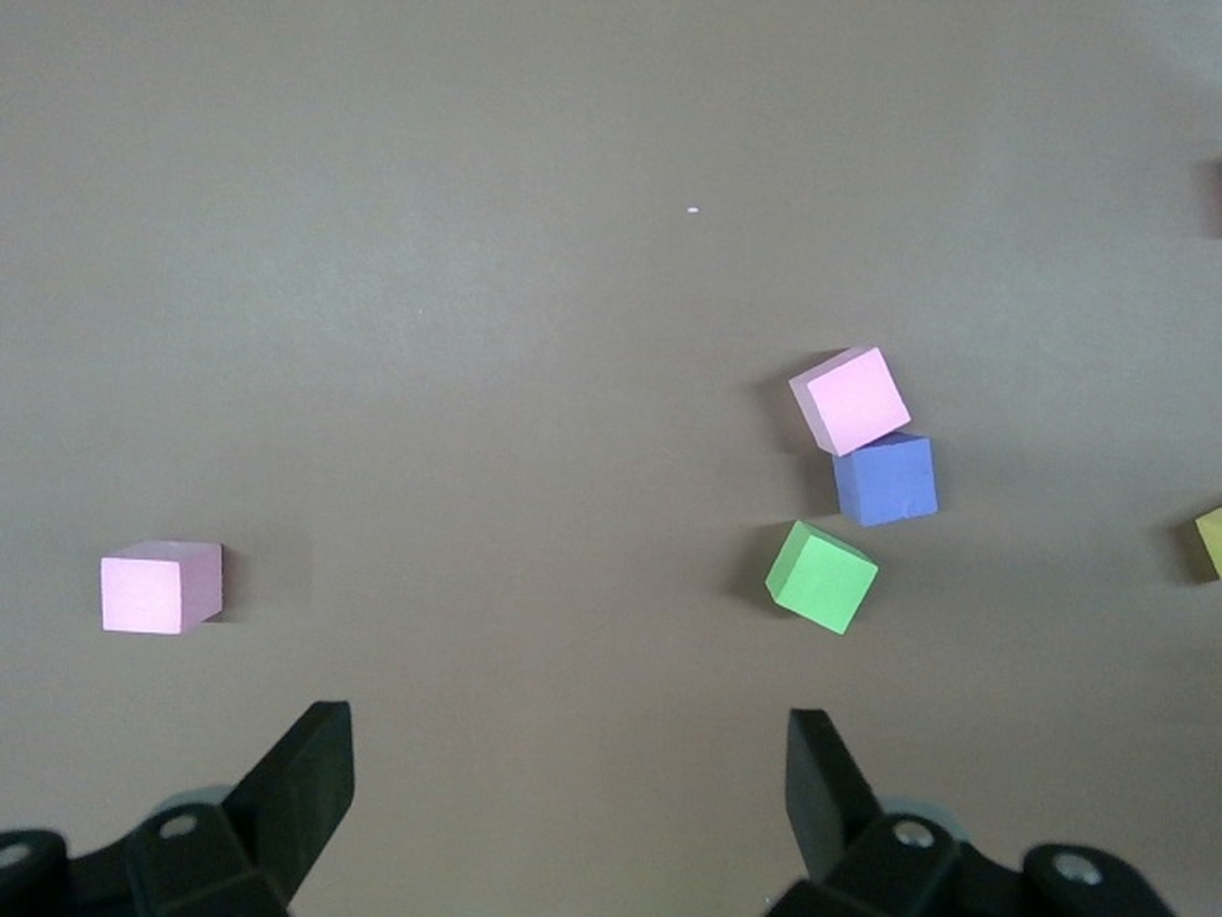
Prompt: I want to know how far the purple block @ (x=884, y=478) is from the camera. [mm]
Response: 561 mm

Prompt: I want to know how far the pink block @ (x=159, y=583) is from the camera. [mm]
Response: 576 mm

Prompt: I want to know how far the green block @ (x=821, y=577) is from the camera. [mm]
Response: 569 mm

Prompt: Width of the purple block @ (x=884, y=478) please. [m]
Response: 0.070 m

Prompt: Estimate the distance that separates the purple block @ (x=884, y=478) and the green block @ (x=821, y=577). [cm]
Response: 9.0 cm

